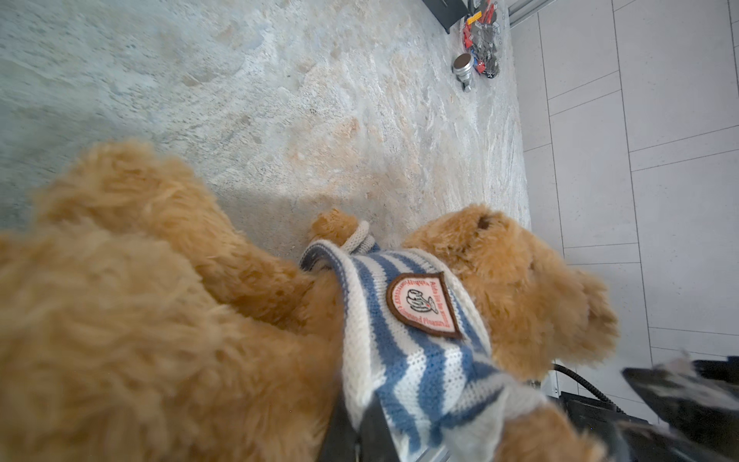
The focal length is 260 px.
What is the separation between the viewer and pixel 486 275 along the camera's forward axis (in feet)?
0.483

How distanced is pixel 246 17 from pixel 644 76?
74.8 centimetres

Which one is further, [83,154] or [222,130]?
[222,130]

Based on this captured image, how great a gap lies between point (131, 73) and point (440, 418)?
21.5cm

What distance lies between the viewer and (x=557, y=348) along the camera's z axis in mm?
151

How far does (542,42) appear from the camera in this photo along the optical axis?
62.2 cm

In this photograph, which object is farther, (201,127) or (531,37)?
(531,37)

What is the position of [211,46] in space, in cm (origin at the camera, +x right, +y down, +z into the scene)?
(-9.2, -11.9, 16.4)

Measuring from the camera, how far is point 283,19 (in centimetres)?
20.1

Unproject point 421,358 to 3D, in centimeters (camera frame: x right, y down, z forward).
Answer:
(2.3, 3.8, 9.2)

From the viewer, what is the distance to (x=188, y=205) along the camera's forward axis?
9.9 cm

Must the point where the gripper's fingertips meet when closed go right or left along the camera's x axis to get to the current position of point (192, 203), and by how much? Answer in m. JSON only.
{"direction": "left", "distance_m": 0.064}

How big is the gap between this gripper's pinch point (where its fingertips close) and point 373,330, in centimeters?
2.3

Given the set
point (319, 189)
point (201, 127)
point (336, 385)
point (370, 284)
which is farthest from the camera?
point (319, 189)

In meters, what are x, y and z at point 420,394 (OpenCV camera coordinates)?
(0.023, 0.050, 0.094)

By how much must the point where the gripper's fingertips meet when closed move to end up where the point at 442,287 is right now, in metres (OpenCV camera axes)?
(0.043, -0.032, 0.032)

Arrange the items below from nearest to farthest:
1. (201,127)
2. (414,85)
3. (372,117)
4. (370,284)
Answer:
(370,284), (201,127), (372,117), (414,85)

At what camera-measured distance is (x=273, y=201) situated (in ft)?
0.602

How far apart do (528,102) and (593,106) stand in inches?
5.16

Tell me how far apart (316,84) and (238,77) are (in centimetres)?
6.7

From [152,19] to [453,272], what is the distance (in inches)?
8.46

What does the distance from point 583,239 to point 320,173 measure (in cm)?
67.8

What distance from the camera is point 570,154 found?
60.1cm

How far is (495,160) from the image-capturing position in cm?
48.7

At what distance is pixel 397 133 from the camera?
287mm

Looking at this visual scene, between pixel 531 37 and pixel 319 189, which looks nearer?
pixel 319 189
